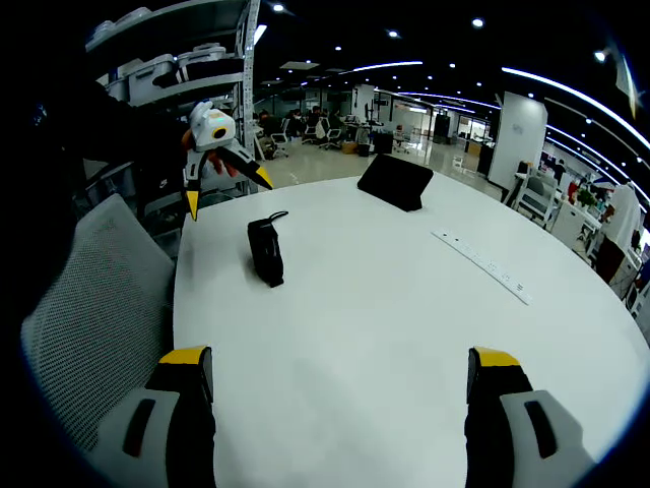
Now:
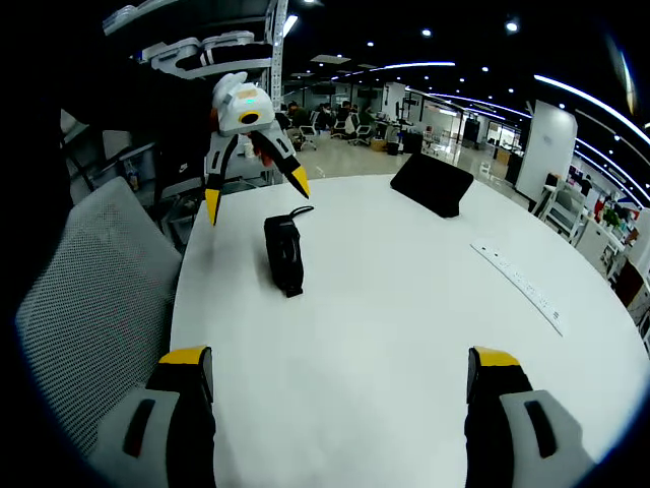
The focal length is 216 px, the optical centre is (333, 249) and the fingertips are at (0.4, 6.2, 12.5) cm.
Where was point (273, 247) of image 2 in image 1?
[256, 245]
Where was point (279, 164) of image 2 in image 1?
[245, 171]
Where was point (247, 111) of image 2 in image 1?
[218, 126]
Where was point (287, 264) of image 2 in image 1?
[269, 258]
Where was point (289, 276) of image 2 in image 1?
[272, 271]
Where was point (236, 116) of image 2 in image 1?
[210, 131]
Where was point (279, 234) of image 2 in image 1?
[261, 234]
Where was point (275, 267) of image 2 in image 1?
[260, 263]
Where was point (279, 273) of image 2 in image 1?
[263, 268]
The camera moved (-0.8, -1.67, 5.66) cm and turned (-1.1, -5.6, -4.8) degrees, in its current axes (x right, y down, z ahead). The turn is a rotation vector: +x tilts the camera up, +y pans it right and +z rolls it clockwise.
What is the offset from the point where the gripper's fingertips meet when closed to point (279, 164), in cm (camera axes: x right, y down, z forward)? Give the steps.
Match in image 1: (245, 171)
Lens distortion: too large to triangulate
Estimated depth ≈ 29.3 cm
Right of the camera ≈ -7.9 cm
Down from the camera ≈ -12.5 cm
Offset = (right, down, depth) - fingertips = (-7.9, -12.5, 29.3) - (0.4, 6.2, 12.5) = (-8.3, -18.7, 16.8) cm
Between the fingers? no
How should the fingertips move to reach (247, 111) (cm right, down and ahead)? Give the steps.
Match in image 1: (218, 126)
Lens distortion: too large to triangulate
Estimated depth ≈ 20.6 cm
Right of the camera ≈ -10.4 cm
Down from the camera ≈ -16.6 cm
Offset = (right, down, depth) - fingertips = (-10.4, -16.6, 20.6) - (0.4, 6.2, 12.5) = (-10.8, -22.8, 8.1) cm
Between the fingers? no
